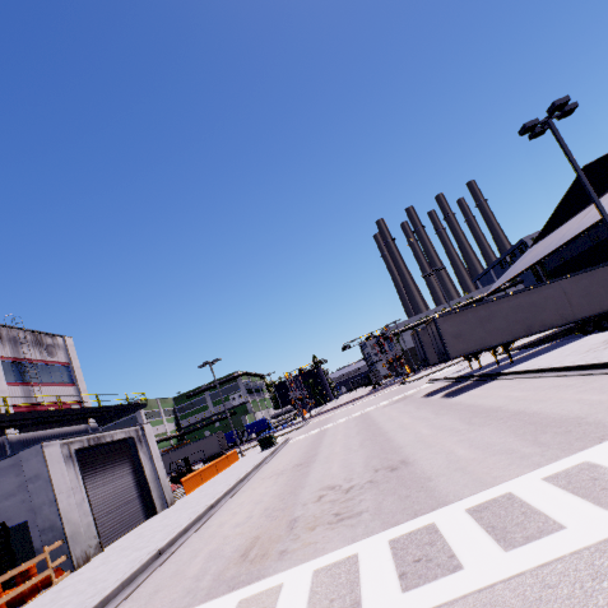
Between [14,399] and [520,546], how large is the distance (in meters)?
30.2

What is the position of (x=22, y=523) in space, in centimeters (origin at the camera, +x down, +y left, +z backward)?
(848, 1080, -1542)

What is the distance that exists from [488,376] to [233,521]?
1711 cm

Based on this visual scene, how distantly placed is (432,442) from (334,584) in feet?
25.5

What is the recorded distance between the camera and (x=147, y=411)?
77.9m

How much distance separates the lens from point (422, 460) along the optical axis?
11.2 m

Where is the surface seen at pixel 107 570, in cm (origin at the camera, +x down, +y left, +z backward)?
(840, 614, -1249)

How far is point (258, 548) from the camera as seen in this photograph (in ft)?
30.7

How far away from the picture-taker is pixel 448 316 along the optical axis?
968 inches

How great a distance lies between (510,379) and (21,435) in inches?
1134

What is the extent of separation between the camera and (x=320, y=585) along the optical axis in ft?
20.3

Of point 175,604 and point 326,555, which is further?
point 175,604

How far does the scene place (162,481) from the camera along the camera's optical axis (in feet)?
75.2

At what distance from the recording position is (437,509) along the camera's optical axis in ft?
24.0

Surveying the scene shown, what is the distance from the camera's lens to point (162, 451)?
73022mm

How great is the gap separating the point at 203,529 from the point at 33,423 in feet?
56.2

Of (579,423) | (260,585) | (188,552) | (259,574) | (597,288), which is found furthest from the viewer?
(597,288)

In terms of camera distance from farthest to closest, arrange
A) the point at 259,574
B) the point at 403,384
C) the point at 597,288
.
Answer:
the point at 403,384 > the point at 597,288 > the point at 259,574

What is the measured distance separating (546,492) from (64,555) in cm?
1648

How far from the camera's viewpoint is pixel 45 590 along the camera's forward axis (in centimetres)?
1311

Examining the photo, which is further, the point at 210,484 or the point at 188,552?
the point at 210,484

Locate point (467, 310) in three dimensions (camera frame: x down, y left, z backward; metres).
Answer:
(0.48, -9.90, -24.54)

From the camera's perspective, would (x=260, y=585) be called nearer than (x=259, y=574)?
Yes
